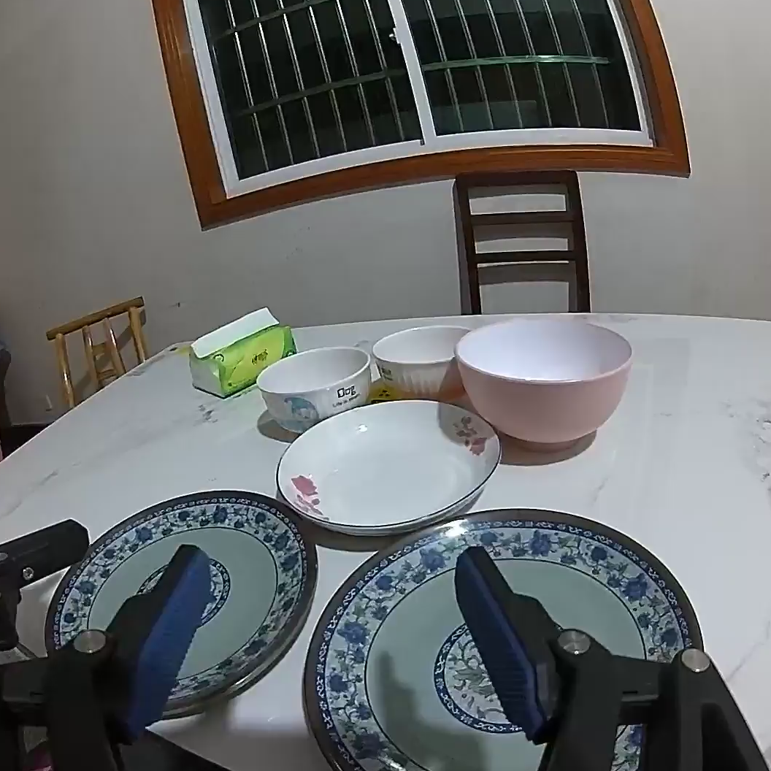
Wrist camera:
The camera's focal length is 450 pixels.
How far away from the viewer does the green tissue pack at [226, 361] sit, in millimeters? Approximately 580mm.
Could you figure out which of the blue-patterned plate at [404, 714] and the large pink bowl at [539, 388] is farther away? The large pink bowl, I'd say.
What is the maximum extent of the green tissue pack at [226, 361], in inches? Around 6.3in long.
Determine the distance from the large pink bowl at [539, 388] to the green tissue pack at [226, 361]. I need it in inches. ~16.4in
